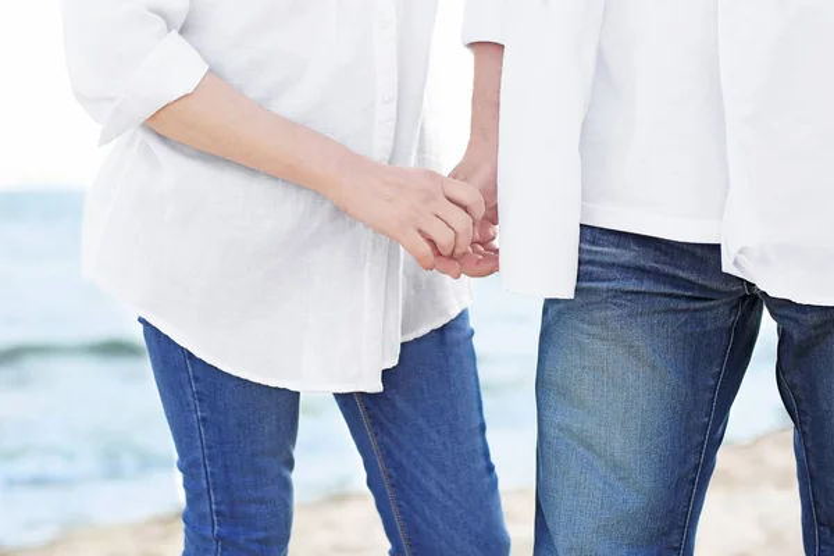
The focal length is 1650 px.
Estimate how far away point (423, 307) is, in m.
1.78
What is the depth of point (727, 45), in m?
1.37
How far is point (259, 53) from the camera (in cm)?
160.1
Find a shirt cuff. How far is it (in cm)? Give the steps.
Pixel: (156, 85)
Endpoints: (99, 142), (193, 47)
Size in pixels = sqrt((193 - 99)**2 + (142 - 47)**2) = 134 px
Real size ~ 12.5 cm
Distance = focal length * real size / size in pixels = 1650 * 12.5 / 134 = 153.9 cm
